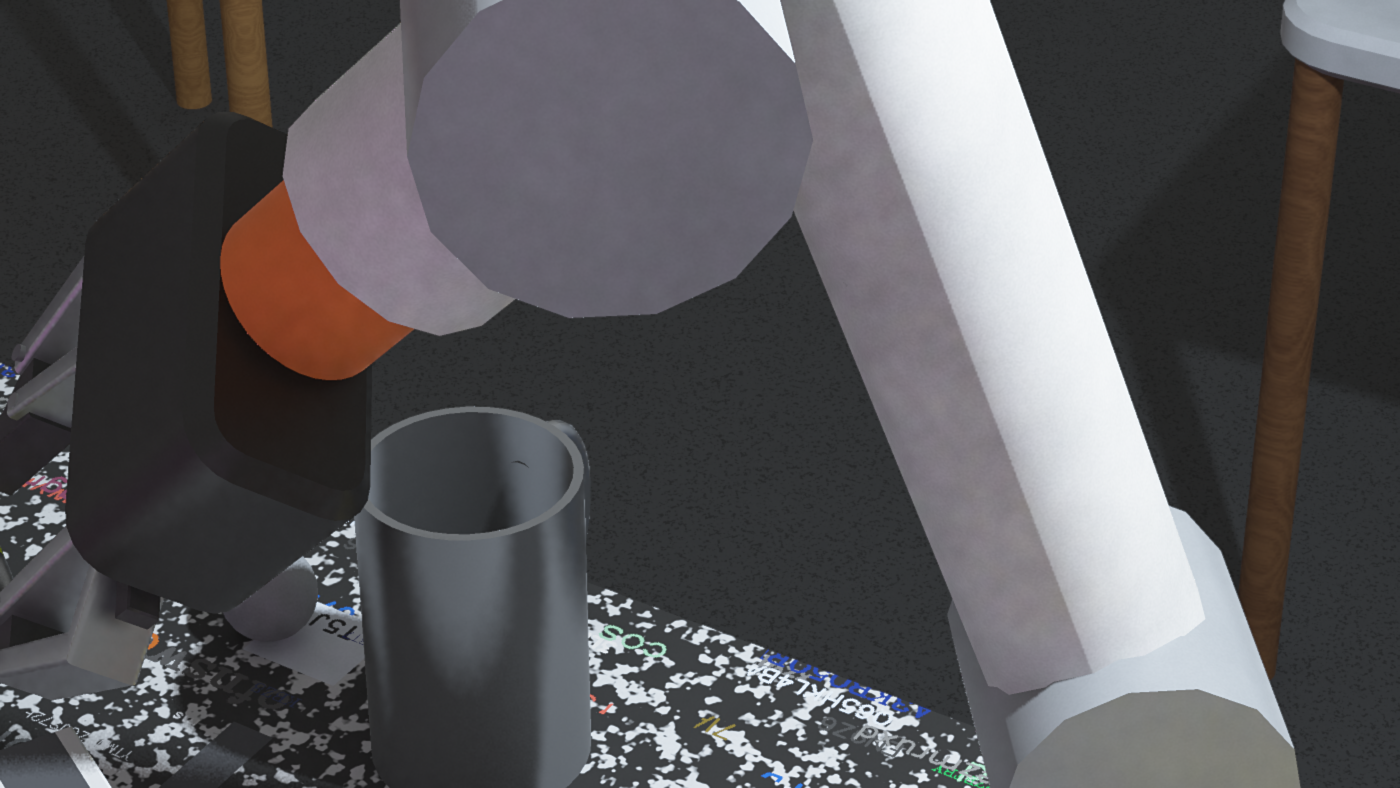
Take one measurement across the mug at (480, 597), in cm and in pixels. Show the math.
Real size ≈ 6.8 cm
Edges: (360, 597), (586, 597)
Apparent size = 586 - 360 = 226 px
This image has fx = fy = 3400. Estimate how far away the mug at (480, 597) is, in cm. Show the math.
Distance from the camera = focal length * real size / apparent size = 3400 * 6.8 / 226 = 102.3 cm
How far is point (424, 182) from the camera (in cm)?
67.1
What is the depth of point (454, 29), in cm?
65.8
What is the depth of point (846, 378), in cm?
239.9
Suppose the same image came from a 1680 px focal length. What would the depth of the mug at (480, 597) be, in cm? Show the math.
Distance from the camera = focal length * real size / apparent size = 1680 * 6.8 / 226 = 50.5 cm
